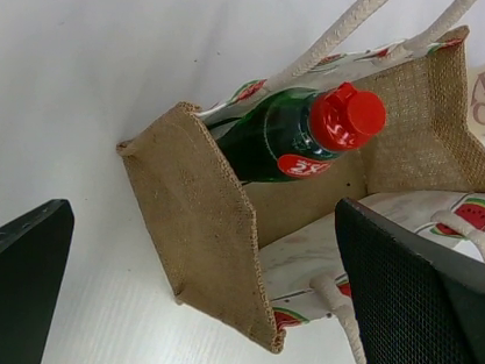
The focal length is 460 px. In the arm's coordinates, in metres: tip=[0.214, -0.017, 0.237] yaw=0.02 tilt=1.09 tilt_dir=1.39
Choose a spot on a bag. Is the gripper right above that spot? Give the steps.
Bag: pixel (207, 223)
Where the gripper would land: (102, 224)
Offset right in the image ≈ 0.041 m
Offset up in the image ≈ -0.002 m
Image right, in the arm's axes = (cos(yaw), sin(yaw)) = (cos(0.02), sin(0.02)) = (1.000, 0.020)
Image up, in the arm's axes = (-sin(yaw), cos(yaw)) = (-0.020, 1.000)
Move = offset right · image right + offset up · image up = 0.041 · (1.000, 0.020) + (-0.002) · (-0.020, 1.000) = (0.041, -0.001) m
Target = tip + move = (0.214, -0.017) + (0.041, -0.001) = (0.255, -0.018) m
Length of the move = √(0.041² + (-0.001)²) = 0.041 m
Lined up (within 0.02 m)? 0.041 ≥ 0.02, so no
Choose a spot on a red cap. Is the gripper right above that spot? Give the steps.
Red cap: pixel (347, 115)
Where the gripper would land: (102, 224)
Offset right in the image ≈ 0.077 m
Offset up in the image ≈ 0.043 m
Image right, in the arm's axes = (cos(yaw), sin(yaw)) = (cos(0.02), sin(0.02)) = (1.000, 0.020)
Image up, in the arm's axes = (-sin(yaw), cos(yaw)) = (-0.020, 1.000)
Move = offset right · image right + offset up · image up = 0.077 · (1.000, 0.020) + 0.043 · (-0.020, 1.000) = (0.076, 0.045) m
Target = tip + move = (0.214, -0.017) + (0.076, 0.045) = (0.290, 0.028) m
Length of the move = √(0.076² + 0.045²) = 0.088 m
Lined up (within 0.02 m)? 0.088 ≥ 0.02, so no
